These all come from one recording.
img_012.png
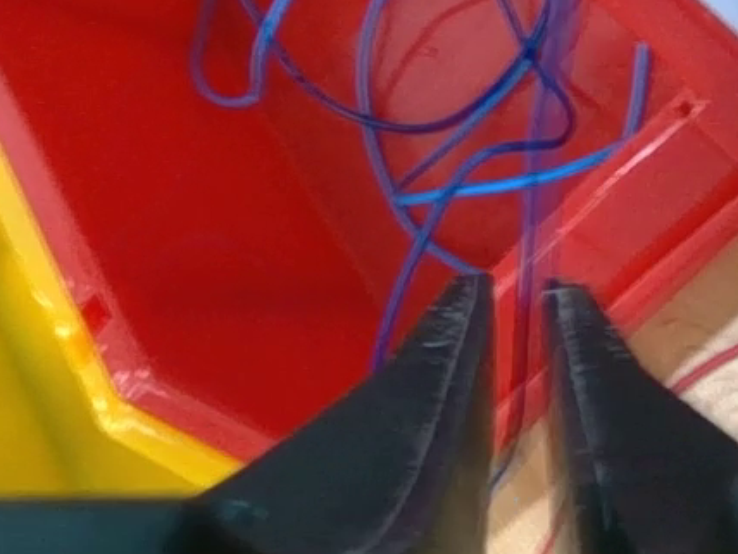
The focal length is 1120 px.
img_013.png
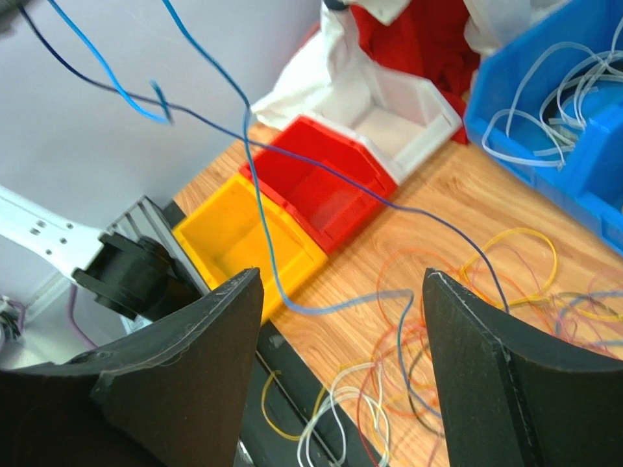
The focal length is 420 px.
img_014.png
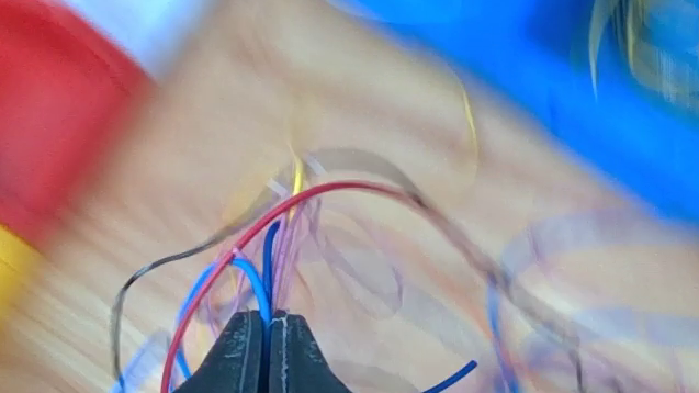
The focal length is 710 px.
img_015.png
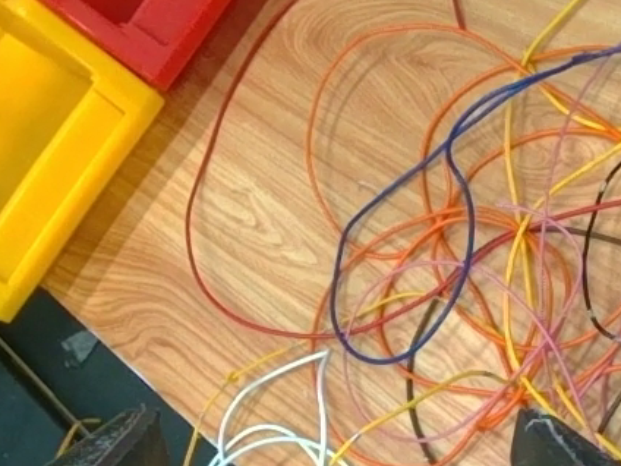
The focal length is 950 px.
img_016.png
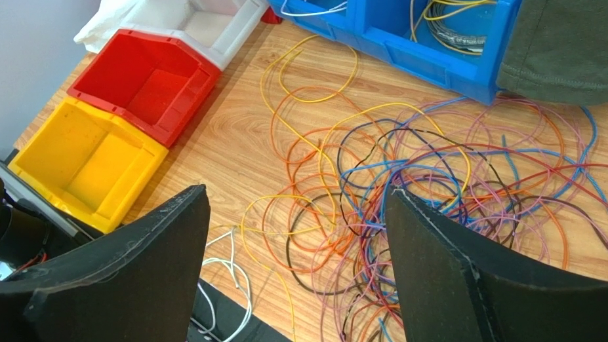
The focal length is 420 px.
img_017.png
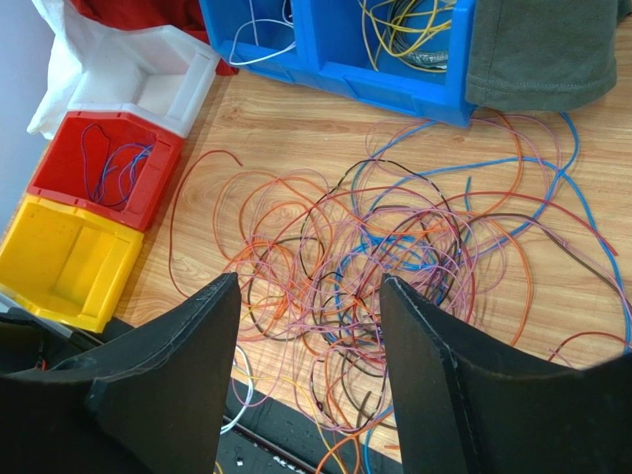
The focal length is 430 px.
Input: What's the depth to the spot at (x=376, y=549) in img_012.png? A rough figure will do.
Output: 6cm
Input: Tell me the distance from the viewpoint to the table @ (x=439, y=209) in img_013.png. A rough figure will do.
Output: 49cm
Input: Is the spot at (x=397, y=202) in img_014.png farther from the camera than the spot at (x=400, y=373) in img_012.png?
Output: Yes
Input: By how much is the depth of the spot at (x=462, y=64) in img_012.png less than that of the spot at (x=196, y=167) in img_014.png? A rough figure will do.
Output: 15cm
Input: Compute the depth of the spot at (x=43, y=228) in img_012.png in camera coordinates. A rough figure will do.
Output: 23cm
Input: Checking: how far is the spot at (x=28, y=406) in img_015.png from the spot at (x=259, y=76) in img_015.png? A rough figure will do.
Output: 18cm
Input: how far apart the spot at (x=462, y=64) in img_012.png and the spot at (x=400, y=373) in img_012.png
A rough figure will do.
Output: 16cm
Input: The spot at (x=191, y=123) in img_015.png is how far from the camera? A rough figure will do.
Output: 44cm
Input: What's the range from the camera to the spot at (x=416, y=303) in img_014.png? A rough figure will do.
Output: 36cm
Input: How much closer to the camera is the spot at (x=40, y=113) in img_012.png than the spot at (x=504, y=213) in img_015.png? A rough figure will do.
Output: 10cm
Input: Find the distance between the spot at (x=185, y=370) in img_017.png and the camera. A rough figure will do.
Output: 9cm
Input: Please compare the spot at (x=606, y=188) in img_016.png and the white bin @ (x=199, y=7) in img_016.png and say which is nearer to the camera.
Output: The spot at (x=606, y=188) in img_016.png
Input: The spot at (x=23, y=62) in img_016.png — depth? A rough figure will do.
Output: 74cm
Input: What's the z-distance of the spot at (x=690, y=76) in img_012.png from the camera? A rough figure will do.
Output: 17cm
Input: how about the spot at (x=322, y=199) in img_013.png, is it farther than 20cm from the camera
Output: Yes
